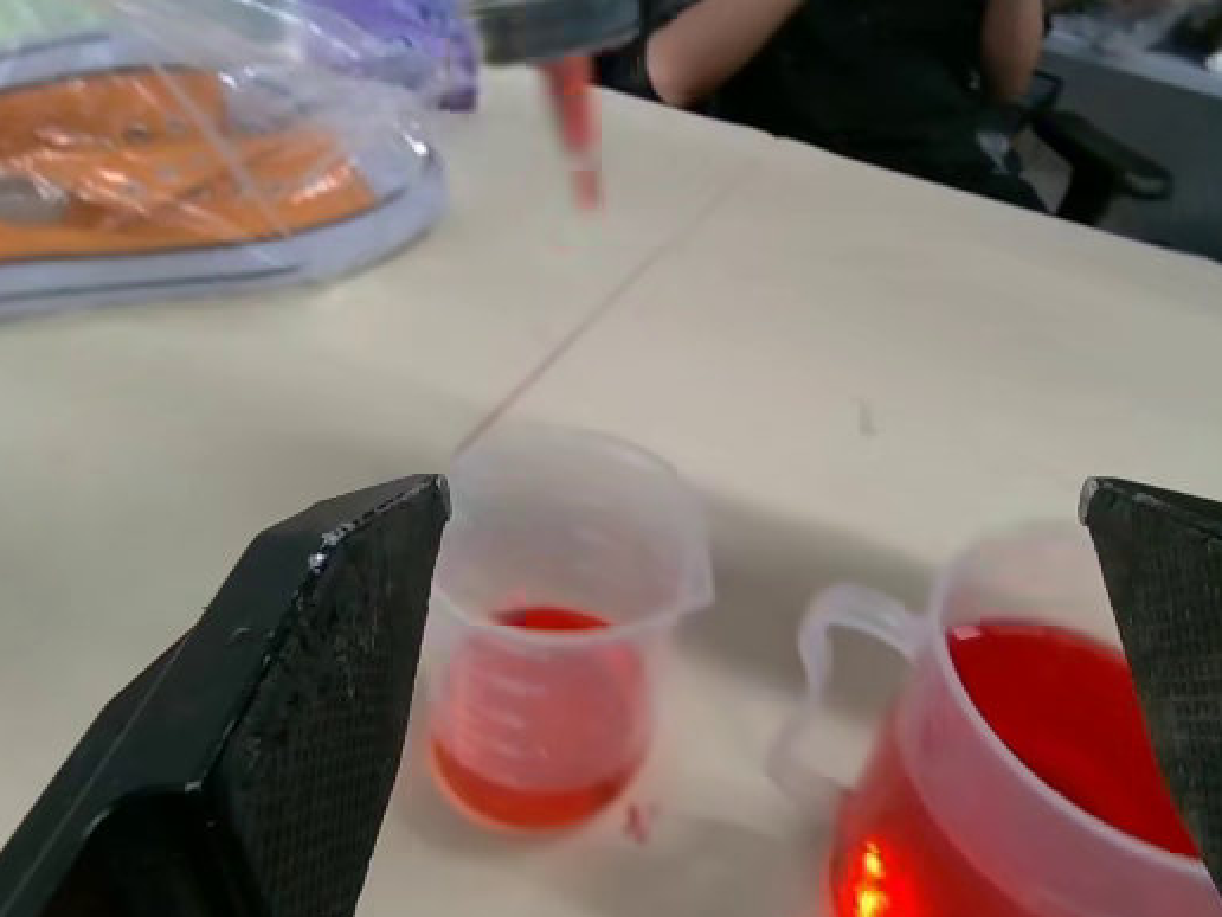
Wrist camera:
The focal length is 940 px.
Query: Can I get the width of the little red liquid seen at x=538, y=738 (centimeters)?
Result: ~5.8 cm
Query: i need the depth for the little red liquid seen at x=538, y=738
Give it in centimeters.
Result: ~23.7 cm
